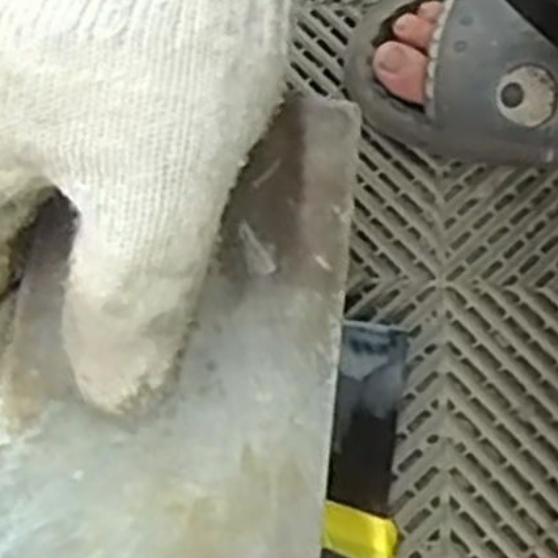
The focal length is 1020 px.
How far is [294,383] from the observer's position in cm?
23.7

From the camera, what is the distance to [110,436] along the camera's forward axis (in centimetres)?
22.5

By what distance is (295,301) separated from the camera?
0.800 ft

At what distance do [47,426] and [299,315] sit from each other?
2.47 inches

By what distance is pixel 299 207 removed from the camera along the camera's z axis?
0.252 meters

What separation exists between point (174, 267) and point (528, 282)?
485mm

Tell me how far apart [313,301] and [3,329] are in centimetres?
7.2

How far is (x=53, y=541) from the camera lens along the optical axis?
214 millimetres

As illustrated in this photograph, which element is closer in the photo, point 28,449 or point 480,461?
point 28,449

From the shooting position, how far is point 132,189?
190 millimetres

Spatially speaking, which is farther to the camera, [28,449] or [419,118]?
[419,118]

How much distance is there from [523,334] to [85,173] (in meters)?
0.488

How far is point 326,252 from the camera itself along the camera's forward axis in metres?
0.248

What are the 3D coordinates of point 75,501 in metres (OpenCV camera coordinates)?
(-0.043, 0.046, 0.218)

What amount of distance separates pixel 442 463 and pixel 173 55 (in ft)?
1.528

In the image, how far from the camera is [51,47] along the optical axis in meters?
0.188

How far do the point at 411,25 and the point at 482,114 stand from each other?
0.273 ft

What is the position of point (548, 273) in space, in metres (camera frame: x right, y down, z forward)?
(0.166, -0.005, 0.652)

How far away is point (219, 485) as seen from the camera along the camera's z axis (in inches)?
8.87

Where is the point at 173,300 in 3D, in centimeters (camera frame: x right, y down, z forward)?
(-2.1, 0.4, 20.1)
